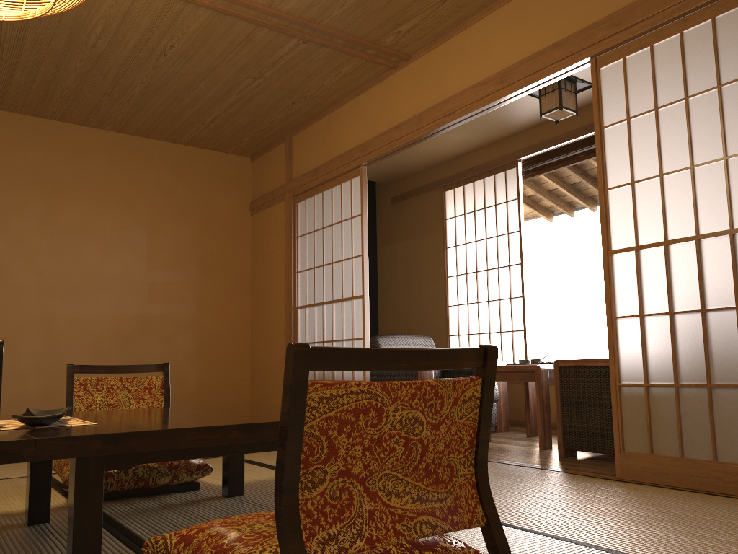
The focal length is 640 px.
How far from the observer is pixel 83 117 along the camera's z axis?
16.5ft

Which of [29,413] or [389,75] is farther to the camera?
[389,75]

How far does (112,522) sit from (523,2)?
3.10 m

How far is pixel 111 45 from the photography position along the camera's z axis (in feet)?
12.9

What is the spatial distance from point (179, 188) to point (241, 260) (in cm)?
83

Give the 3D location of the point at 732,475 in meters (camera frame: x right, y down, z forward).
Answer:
(1.37, 0.70, 2.41)

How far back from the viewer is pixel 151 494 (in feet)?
8.56

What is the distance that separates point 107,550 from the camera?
182 centimetres

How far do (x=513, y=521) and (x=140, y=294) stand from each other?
4100 millimetres

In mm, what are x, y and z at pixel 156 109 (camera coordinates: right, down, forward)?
(-1637, -1386, 4911)

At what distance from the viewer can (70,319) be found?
5004 millimetres

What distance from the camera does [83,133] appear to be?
5.21 metres

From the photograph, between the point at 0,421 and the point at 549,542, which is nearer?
the point at 549,542

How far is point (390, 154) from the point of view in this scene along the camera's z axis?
435 centimetres

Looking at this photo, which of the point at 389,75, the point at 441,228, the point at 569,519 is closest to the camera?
the point at 569,519

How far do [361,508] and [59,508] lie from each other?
1.75 m

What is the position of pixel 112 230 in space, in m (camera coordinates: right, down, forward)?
(-2.11, -0.49, 5.26)

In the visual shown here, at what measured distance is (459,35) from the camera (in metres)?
3.78

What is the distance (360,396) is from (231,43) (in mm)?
3404

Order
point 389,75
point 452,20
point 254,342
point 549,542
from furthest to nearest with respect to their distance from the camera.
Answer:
point 254,342
point 389,75
point 452,20
point 549,542

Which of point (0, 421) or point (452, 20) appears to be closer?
point (0, 421)

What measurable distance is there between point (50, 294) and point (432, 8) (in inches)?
138

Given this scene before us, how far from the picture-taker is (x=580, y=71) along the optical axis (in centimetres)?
441
